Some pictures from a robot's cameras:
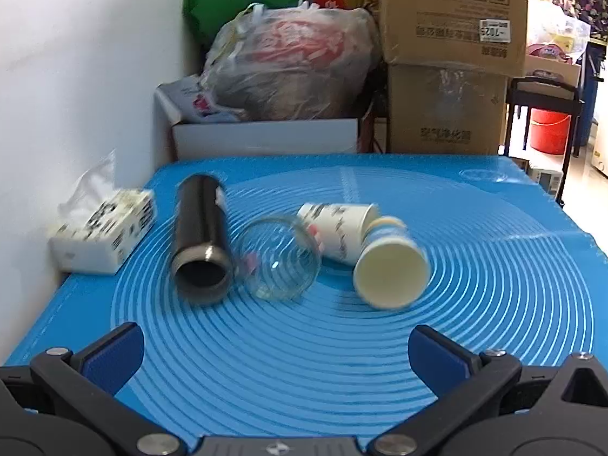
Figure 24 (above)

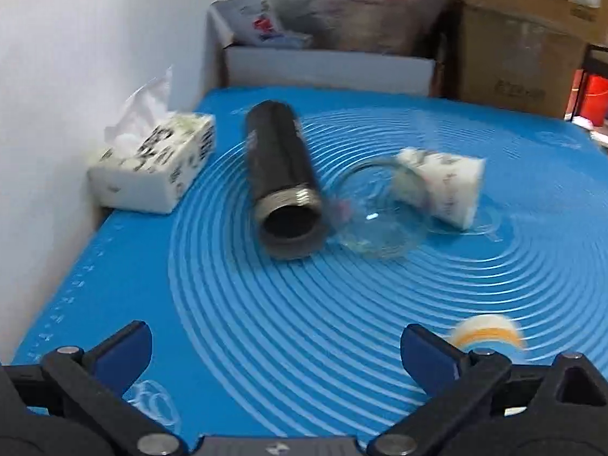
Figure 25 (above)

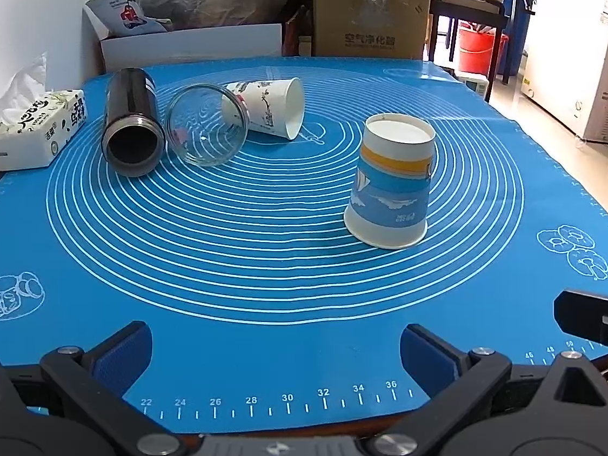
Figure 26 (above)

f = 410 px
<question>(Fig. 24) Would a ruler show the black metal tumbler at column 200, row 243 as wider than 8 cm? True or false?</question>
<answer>False</answer>
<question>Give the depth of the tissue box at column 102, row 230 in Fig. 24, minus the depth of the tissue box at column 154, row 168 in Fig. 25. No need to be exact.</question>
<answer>8 cm</answer>
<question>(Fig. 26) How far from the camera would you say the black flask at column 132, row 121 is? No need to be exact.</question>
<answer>35 cm</answer>
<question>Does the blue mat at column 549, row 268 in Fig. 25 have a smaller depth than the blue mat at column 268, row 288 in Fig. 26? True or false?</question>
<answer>False</answer>
